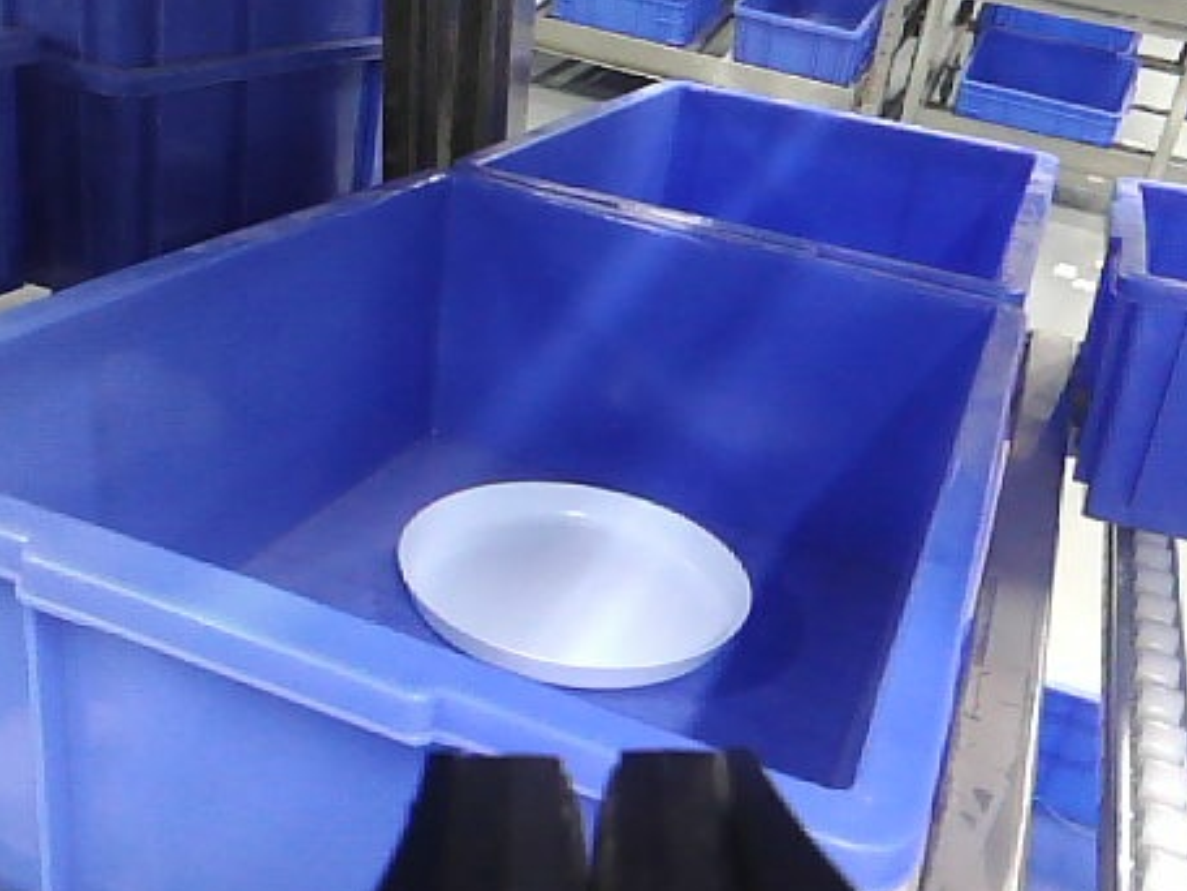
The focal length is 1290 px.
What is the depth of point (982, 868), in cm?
49.2
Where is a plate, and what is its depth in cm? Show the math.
Location: (573, 579)
Edge pixels: (396, 546), (742, 623)
Size in the image = √((742 − 396)² + (623 − 546)²) = 354 px
Actual size ≈ 17.8 cm
Depth = focal length × actual size ÷ size in the image = 1290 × 17.8 ÷ 354 = 64.9 cm
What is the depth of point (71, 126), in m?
0.83
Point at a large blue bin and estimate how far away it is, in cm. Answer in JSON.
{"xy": [245, 691], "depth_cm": 34.9}
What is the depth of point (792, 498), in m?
0.74
